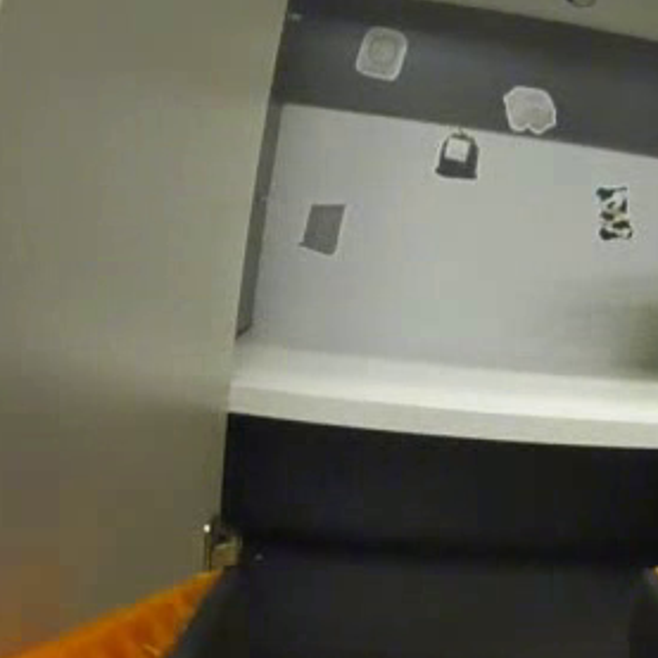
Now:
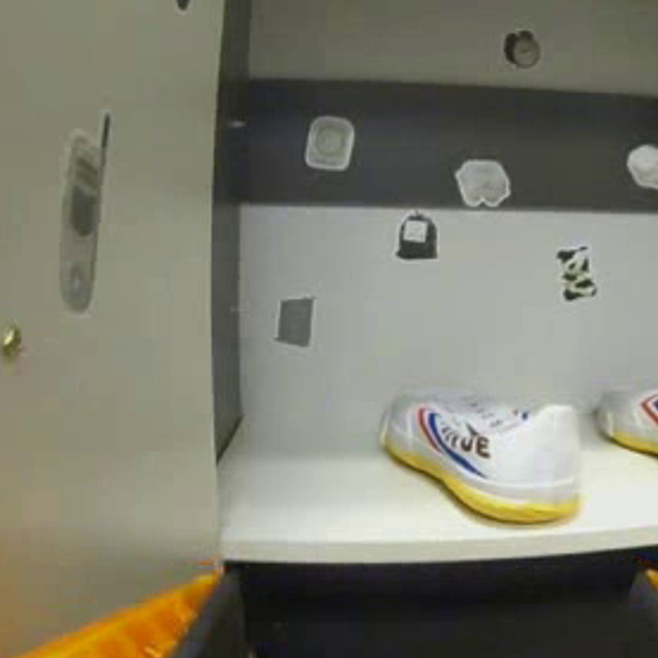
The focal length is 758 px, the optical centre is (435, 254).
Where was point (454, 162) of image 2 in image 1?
[503, 87]
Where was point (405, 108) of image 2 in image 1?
[460, 30]
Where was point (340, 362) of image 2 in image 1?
[364, 272]
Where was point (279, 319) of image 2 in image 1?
[307, 223]
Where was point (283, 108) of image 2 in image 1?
[342, 14]
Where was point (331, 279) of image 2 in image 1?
[366, 188]
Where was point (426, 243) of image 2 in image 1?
[466, 163]
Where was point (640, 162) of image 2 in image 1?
out of view
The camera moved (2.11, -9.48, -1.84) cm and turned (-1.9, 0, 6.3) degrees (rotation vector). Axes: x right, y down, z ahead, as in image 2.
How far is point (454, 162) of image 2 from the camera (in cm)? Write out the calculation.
Same point in image 1: (503, 87)
Lens distortion: too large to triangulate
Estimated depth ~ 62.4 cm
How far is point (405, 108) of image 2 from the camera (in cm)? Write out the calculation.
Same point in image 1: (460, 30)
Lens distortion: too large to triangulate
Estimated depth ~ 61.6 cm
